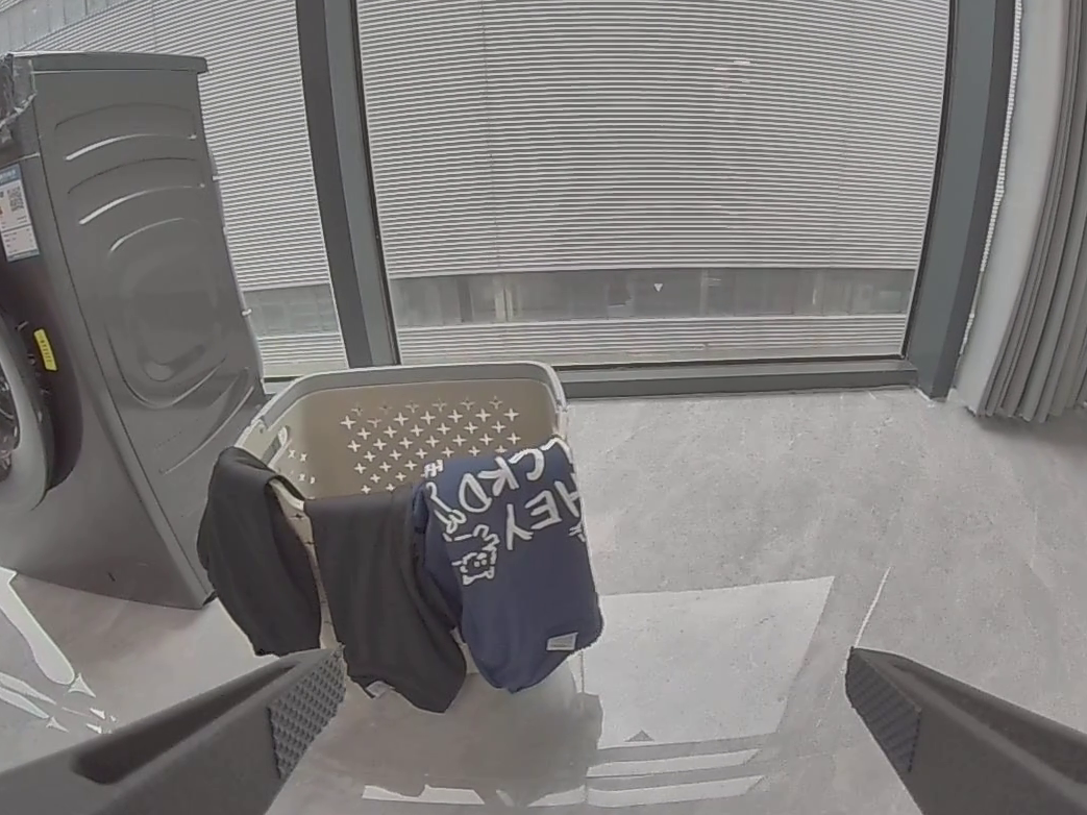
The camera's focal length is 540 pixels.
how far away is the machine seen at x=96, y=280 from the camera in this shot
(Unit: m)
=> 0.545 metres.
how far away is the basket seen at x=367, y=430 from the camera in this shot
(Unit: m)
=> 0.758 metres.
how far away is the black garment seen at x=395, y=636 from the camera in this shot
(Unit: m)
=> 0.534 metres.
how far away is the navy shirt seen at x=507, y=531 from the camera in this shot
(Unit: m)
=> 0.501 metres.
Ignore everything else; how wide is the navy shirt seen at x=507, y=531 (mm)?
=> 157 millimetres.
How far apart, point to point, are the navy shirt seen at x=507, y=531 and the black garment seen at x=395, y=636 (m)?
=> 0.188 metres.
